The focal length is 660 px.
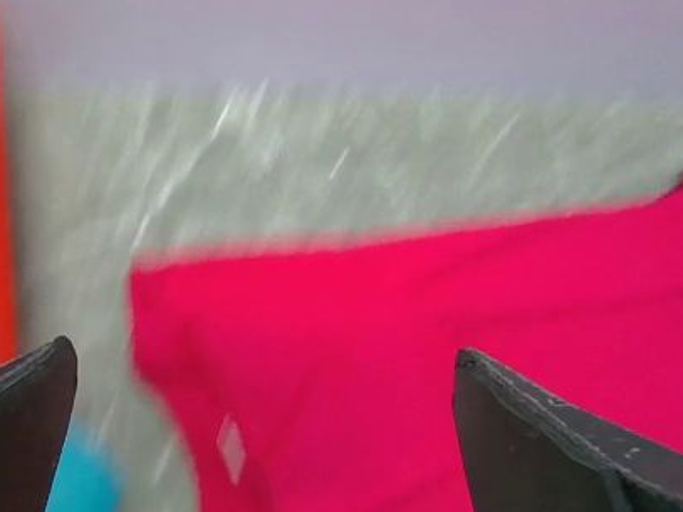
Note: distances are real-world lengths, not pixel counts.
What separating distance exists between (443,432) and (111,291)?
27.0cm

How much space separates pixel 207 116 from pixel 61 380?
1.649 feet

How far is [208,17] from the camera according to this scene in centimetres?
52.9

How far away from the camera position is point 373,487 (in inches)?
17.69

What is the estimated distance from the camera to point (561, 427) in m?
0.10

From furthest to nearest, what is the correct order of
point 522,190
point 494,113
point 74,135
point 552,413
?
point 494,113
point 522,190
point 74,135
point 552,413

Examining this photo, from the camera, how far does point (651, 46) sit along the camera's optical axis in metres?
0.72

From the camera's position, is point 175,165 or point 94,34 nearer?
point 94,34

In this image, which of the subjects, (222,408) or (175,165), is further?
(175,165)

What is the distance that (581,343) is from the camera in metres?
0.59

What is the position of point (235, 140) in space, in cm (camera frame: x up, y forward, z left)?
(10.6, 60.5, 9.8)

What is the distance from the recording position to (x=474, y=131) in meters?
0.71

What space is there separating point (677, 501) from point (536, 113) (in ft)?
2.41

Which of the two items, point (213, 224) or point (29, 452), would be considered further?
point (213, 224)

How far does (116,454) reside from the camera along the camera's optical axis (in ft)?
1.36

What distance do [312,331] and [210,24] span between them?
0.26m

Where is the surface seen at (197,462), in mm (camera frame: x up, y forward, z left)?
(-137, 424, 96)

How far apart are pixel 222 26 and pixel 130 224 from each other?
0.587ft

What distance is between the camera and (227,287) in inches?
19.92

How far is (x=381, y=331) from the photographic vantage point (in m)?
0.53

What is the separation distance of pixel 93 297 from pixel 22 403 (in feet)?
1.24

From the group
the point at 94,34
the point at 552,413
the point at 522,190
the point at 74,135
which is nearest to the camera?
the point at 552,413

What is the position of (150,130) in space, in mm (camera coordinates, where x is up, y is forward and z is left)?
(112, 580, 172)
